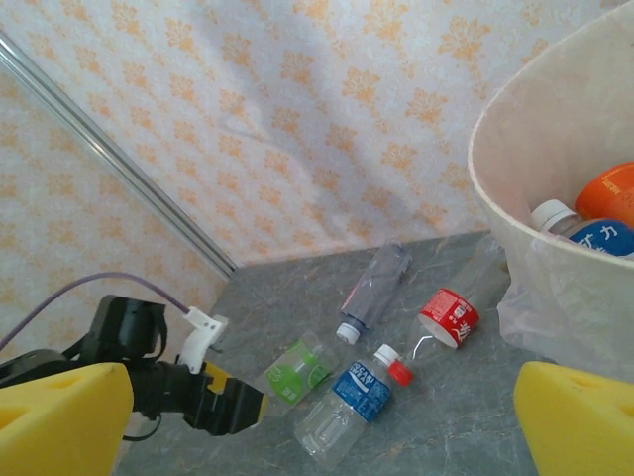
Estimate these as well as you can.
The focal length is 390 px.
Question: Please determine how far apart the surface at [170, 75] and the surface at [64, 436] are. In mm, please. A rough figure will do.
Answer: 671 millimetres.

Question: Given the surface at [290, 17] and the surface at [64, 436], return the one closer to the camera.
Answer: The surface at [64, 436].

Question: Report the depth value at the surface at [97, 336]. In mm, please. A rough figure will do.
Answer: 407 millimetres.

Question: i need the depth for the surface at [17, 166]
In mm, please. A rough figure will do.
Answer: 701 millimetres.

